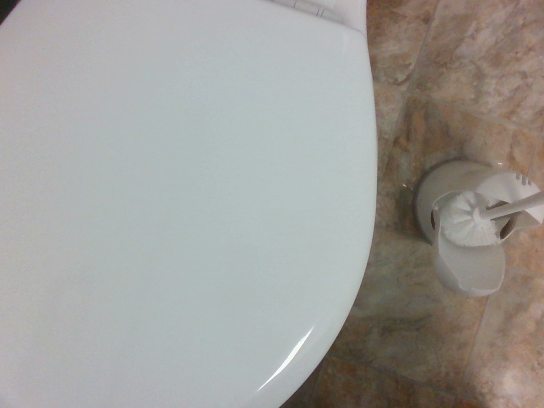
line length pixel (x=333, y=105) to pixel (x=396, y=266) (centimeters): 52
pixel (x=327, y=79) camera range (centimeters): 47
sensor-to-pixel (x=451, y=125) distance (centimeters): 93
pixel (x=34, y=86)–pixel (x=327, y=79) distance (centimeters): 23
depth of pixel (x=73, y=368) (centimeters): 46
